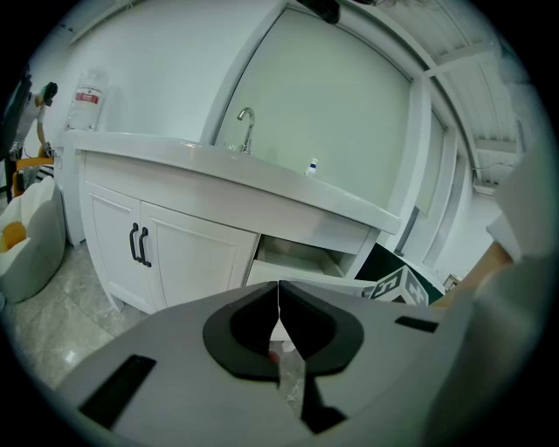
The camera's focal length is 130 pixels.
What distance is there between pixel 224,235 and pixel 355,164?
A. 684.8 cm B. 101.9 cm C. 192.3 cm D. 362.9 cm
B.
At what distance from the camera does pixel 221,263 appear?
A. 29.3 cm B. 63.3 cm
A.
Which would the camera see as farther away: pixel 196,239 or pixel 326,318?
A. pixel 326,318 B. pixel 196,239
B.
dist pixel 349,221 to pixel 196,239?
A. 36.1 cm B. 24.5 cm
A.
